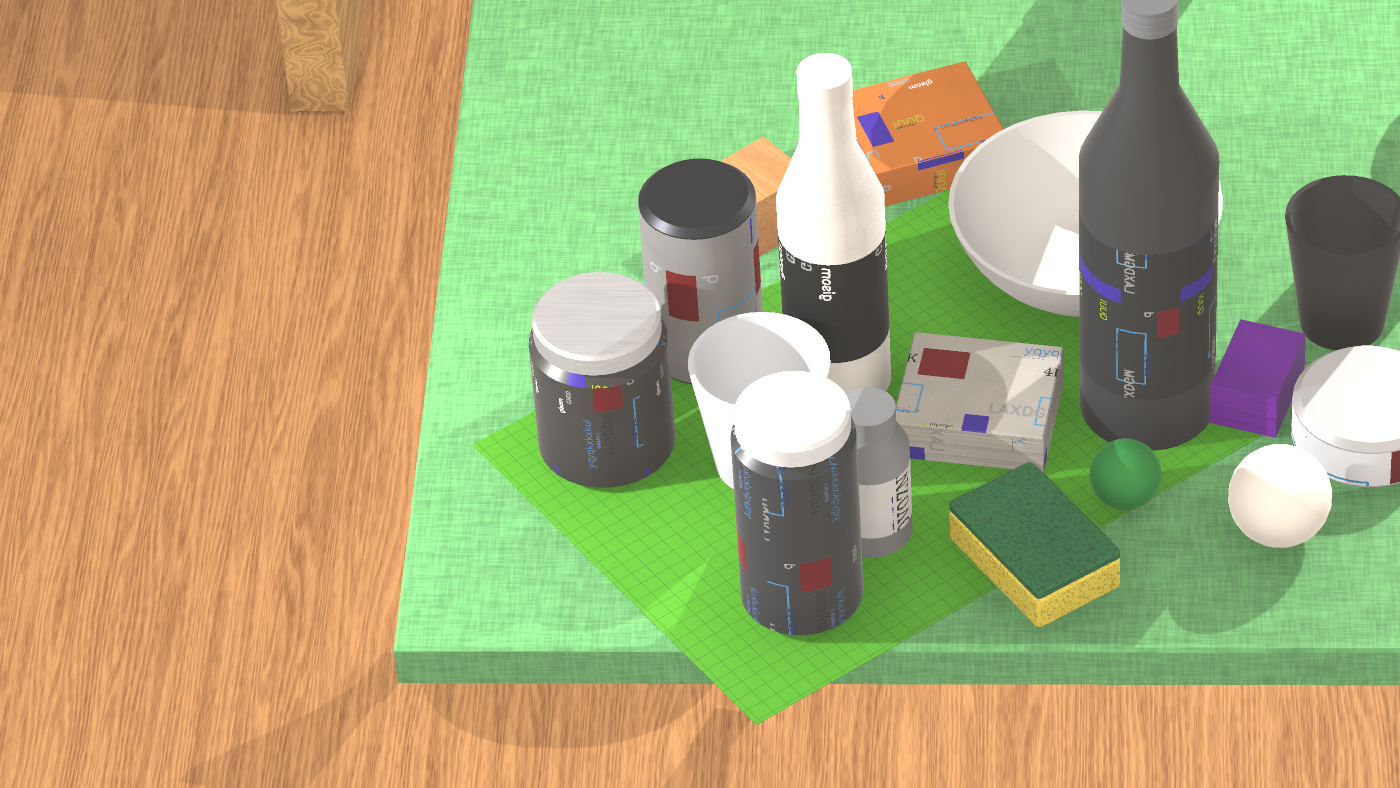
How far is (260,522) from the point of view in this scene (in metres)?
4.071

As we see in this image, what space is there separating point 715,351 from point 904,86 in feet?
0.931

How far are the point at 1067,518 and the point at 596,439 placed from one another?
265mm

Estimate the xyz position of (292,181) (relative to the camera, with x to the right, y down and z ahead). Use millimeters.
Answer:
(-318, -166, 4337)

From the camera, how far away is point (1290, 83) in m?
3.335

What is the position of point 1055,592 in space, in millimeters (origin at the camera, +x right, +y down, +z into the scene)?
(193, 107, 3014)

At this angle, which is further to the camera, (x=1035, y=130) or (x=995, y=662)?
(x=1035, y=130)

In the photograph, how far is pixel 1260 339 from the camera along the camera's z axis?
10.284ft

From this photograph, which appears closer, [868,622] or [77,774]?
[868,622]

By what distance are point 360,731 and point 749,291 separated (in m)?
0.878

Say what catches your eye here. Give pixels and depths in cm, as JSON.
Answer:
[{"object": "box", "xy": [980, 400], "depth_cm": 311.4}, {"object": "ball", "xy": [1280, 495], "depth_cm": 302.0}]

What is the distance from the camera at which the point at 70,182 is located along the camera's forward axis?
434.9 cm

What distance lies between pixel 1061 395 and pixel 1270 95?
11.21 inches

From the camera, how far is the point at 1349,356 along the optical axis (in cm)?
311.5

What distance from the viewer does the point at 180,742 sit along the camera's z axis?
3.920 m

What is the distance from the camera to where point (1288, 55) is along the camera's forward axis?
3.353 m

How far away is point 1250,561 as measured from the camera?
305.4 centimetres
